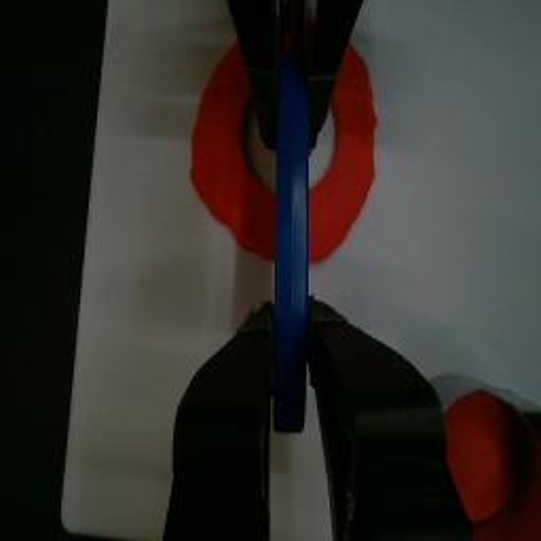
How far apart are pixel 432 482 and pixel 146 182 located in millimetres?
193

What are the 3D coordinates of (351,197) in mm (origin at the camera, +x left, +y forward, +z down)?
(-48, 194, -32)

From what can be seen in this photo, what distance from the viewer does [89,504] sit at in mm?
188

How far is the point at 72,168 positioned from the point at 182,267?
0.091 m

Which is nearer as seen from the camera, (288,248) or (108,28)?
(288,248)

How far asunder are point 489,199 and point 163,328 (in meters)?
0.200

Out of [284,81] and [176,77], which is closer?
[284,81]

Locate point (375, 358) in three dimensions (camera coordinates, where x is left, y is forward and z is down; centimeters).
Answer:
(-2.8, 8.9, 1.7)

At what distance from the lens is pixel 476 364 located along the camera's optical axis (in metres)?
0.181

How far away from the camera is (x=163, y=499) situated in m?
0.186

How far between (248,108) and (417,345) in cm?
14.4

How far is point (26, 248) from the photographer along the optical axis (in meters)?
0.210

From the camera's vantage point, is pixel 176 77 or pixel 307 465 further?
pixel 176 77

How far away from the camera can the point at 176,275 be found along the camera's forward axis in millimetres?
199

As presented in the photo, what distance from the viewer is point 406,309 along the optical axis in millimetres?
187

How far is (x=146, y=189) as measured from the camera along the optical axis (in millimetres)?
207

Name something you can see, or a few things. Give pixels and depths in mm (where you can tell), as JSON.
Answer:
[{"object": "red open ring", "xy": [220, 161]}, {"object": "board", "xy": [151, 339], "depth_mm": 196}]

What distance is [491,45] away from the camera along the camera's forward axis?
206mm
